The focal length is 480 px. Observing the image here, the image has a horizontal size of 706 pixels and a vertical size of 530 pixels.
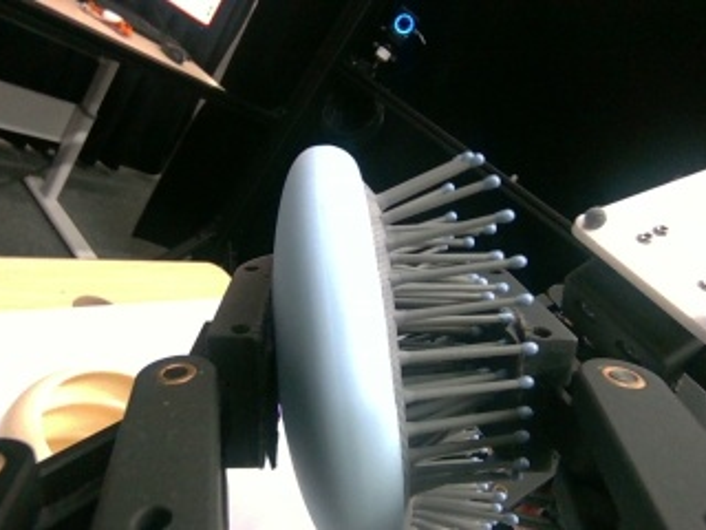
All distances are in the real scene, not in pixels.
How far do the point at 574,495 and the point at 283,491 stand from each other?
392mm

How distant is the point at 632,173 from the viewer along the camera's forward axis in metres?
1.195

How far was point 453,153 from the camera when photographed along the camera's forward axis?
134.4 centimetres

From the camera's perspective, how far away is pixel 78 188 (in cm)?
191.9

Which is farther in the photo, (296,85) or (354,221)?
(296,85)

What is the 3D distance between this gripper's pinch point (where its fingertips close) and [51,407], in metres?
0.208

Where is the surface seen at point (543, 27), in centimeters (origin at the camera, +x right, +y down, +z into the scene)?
(50.0, -62.4, 128.1)

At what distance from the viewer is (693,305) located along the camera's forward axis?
141 millimetres

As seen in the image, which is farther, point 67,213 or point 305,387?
point 67,213

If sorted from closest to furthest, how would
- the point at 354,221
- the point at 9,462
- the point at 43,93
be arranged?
1. the point at 9,462
2. the point at 354,221
3. the point at 43,93

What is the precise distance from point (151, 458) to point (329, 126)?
1560mm

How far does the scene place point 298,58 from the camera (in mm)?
1460

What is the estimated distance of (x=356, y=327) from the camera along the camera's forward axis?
6.8 cm

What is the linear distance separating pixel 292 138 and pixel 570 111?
0.793 metres

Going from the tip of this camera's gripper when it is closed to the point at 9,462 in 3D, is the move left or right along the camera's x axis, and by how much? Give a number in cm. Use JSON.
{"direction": "left", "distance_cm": 4.3}

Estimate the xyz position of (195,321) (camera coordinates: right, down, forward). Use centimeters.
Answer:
(-18.0, 6.4, 53.6)

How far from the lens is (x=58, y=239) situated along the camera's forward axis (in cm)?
158.4

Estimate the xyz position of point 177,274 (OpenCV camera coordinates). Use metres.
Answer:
(-0.234, 0.013, 0.625)

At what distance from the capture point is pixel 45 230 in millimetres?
1575

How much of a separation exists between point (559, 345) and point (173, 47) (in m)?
1.532

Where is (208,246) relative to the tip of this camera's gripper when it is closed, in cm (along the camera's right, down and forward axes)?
(-49.9, -7.2, 150.0)

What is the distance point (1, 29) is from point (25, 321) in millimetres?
1429

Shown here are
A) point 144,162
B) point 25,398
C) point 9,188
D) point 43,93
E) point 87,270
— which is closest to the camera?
point 25,398

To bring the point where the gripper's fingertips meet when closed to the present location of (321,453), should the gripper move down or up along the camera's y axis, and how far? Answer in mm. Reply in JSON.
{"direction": "down", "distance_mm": 19}

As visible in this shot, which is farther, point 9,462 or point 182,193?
point 182,193

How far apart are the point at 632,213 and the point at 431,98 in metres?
1.343

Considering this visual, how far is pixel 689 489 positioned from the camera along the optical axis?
5.3 centimetres
